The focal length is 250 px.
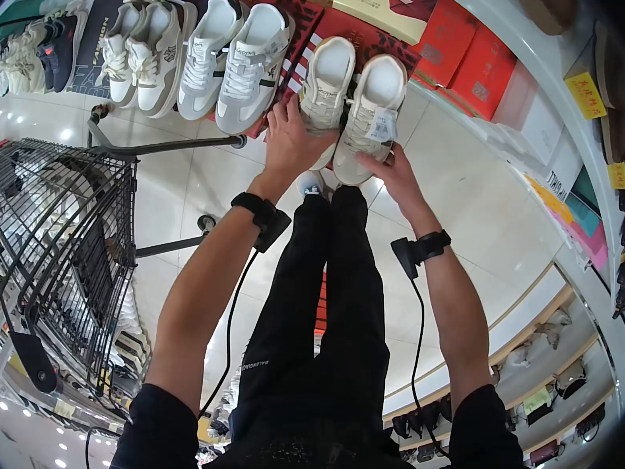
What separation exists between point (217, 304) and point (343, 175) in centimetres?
31.0

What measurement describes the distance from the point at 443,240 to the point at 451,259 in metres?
0.034

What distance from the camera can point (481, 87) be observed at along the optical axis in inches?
18.79

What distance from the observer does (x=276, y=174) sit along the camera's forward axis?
1.045 feet

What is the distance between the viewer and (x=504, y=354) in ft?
6.016

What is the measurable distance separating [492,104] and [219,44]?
0.728 metres

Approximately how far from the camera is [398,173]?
1.254 ft

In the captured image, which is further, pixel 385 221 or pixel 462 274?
pixel 385 221

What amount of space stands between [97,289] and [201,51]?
569 millimetres

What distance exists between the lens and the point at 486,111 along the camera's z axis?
0.520 meters

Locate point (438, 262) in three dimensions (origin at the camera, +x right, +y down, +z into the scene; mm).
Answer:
(197, 43, 346)

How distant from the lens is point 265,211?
31.6 cm

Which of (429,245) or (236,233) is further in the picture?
(429,245)

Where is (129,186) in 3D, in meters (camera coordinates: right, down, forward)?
(-0.505, -0.135, 0.534)

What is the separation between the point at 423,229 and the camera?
14.12 inches

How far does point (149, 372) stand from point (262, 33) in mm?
484

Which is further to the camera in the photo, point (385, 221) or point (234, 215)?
point (385, 221)

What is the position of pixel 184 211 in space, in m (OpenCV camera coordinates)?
(-0.646, -0.119, 1.115)

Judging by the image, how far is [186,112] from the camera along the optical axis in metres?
0.379

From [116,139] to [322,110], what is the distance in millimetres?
1185

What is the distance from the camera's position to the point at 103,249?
44.1cm
